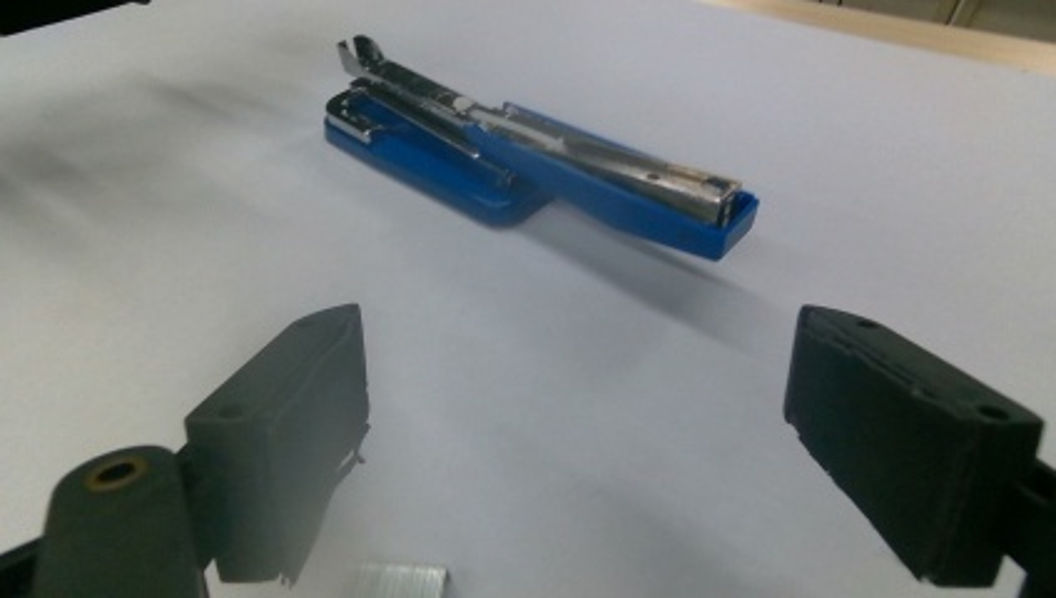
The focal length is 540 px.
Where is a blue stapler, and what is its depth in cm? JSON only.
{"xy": [496, 158], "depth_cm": 21.1}
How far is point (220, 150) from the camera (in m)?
0.279
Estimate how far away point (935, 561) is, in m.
0.068
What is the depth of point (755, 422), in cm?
15.2
